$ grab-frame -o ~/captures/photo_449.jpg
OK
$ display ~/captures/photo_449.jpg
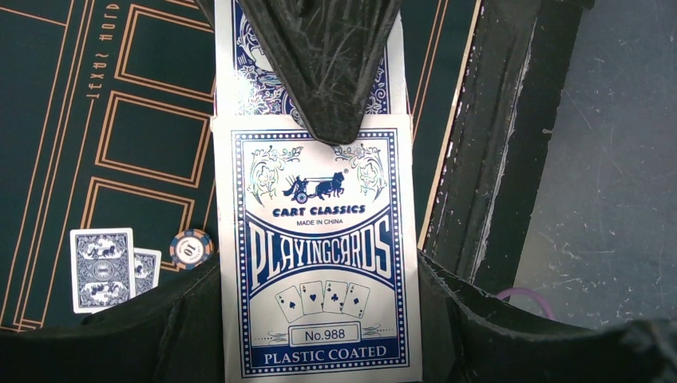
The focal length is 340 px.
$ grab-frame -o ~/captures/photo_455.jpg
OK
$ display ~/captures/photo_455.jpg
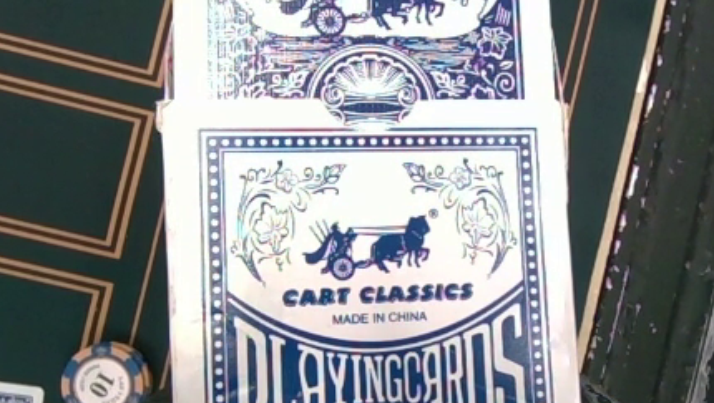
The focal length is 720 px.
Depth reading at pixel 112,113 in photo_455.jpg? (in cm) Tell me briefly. Pixel 112,113 in photo_455.jpg is at a depth of 39 centimetres.
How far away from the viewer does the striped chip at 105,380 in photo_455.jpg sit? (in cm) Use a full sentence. The striped chip at 105,380 in photo_455.jpg sits 36 centimetres from the camera.
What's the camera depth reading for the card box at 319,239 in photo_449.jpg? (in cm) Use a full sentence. The range from the camera to the card box at 319,239 in photo_449.jpg is 11 centimetres.
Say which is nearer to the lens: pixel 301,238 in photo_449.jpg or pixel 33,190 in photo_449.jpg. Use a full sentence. When pixel 301,238 in photo_449.jpg and pixel 33,190 in photo_449.jpg are compared by distance to the camera, the closer is pixel 301,238 in photo_449.jpg.
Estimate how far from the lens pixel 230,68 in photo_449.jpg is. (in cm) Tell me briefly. The depth of pixel 230,68 in photo_449.jpg is 11 centimetres.
